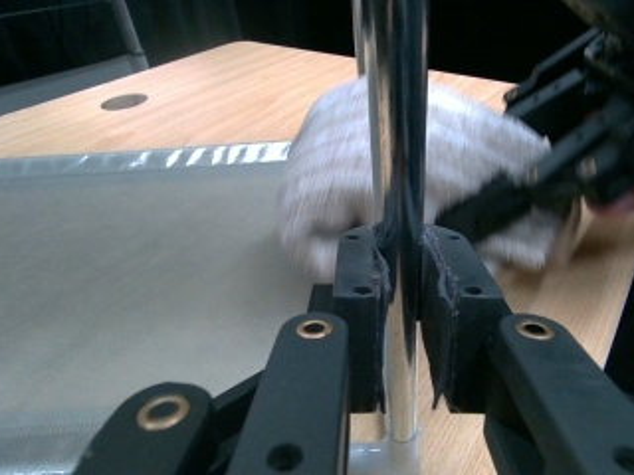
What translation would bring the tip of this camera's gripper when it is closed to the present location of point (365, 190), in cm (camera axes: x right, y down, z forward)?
(-0.2, -2.5, 5.2)

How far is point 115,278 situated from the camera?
263 millimetres

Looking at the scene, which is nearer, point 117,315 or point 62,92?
point 117,315

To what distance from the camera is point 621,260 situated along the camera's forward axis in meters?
0.23

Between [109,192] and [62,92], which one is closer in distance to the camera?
[109,192]

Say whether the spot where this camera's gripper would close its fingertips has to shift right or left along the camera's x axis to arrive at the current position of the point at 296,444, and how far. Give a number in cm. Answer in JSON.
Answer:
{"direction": "left", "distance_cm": 2.3}

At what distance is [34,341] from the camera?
230 millimetres

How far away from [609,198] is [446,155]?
65 mm

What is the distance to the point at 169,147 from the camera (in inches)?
15.69

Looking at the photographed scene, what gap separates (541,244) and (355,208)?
3.55 inches

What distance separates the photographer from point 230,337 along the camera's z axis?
0.22 m

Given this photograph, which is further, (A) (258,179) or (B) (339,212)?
(A) (258,179)

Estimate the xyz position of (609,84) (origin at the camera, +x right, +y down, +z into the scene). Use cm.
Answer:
(12.1, -6.4, 16.7)

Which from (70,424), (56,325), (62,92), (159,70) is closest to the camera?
(70,424)

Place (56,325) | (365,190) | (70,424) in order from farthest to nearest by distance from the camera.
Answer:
(56,325) > (70,424) > (365,190)

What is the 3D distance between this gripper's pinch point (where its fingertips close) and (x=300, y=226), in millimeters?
69

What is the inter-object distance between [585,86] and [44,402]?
0.917 ft

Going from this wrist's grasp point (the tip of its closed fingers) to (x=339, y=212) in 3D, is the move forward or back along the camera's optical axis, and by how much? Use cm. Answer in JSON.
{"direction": "forward", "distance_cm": 5.7}

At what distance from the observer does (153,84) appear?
55.0cm

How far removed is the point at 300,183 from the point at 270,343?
0.08 m

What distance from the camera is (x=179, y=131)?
42.6cm

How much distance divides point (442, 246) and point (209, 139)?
0.35m

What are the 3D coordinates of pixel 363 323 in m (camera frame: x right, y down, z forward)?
(0.009, 0.016, 0.078)

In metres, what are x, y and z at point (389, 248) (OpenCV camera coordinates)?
(0.016, 0.002, 0.091)

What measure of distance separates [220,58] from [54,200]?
36.3cm

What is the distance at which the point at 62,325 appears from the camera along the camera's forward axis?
237 millimetres

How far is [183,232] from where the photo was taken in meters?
0.29
